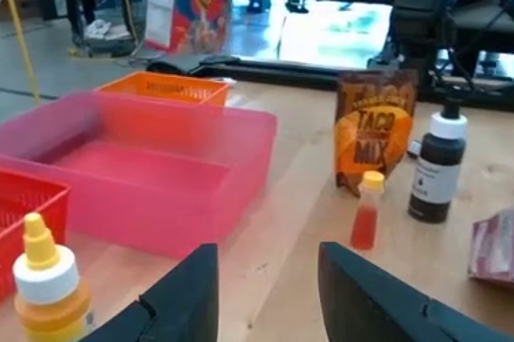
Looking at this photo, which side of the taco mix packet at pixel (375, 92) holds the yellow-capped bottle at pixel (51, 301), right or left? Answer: left
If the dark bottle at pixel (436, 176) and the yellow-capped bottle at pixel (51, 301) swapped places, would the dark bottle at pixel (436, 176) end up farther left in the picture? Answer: yes
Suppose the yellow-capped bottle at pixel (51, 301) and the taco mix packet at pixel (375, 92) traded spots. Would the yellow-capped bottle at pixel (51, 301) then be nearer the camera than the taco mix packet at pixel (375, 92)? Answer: no
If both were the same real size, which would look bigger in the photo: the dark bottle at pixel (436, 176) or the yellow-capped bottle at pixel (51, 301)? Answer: the yellow-capped bottle
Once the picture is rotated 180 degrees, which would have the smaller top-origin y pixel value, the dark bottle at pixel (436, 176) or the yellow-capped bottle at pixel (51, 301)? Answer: the yellow-capped bottle
